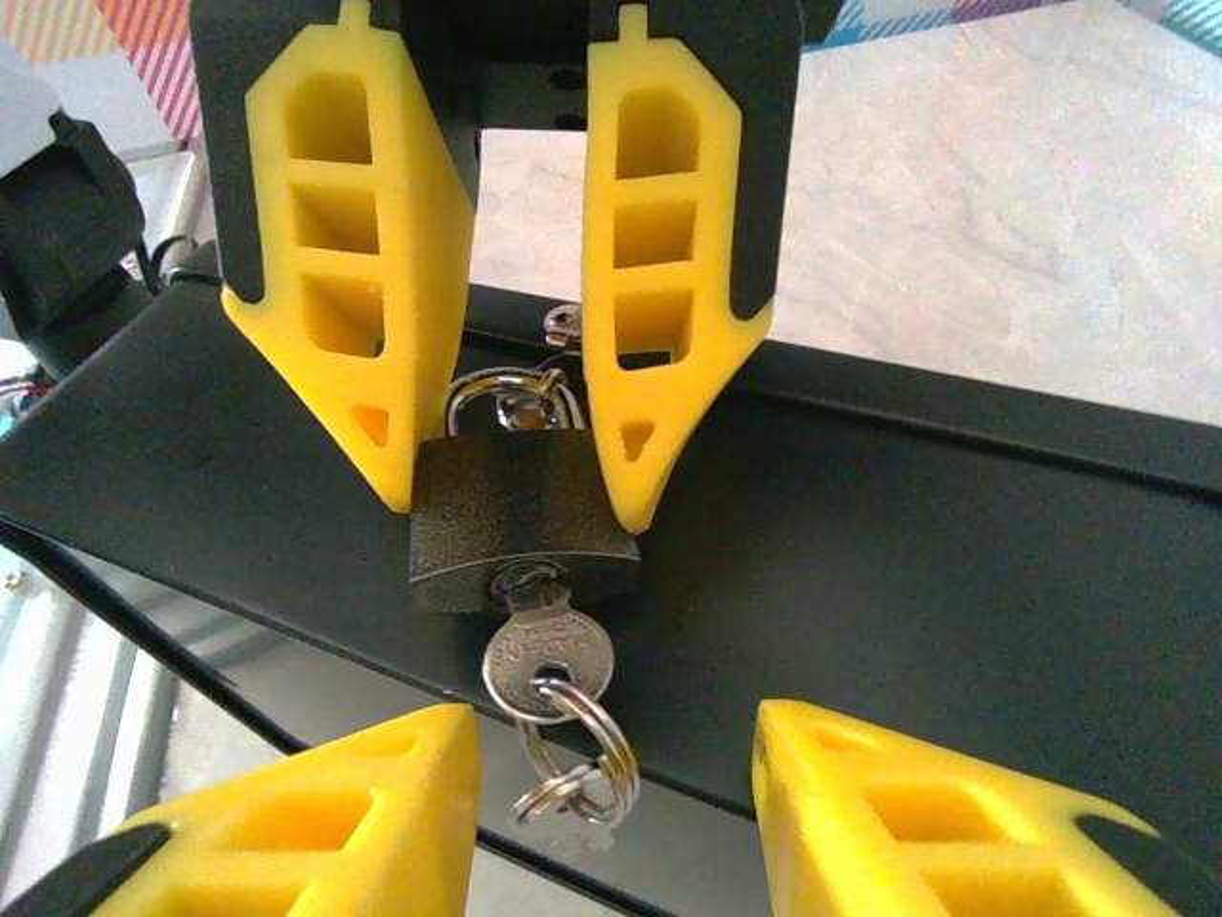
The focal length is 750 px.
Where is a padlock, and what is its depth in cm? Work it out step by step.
Pixel: (506, 501)
Edge pixels: (415, 490), (604, 490)
Size in the image = 604 - 415 = 189 px
Physical size ≈ 2.7 cm
Depth = focal length * physical size / size in the image = 750 * 2.7 / 189 = 10.7 cm
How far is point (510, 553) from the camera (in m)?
0.10
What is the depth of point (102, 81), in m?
0.59
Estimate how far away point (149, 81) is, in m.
0.60
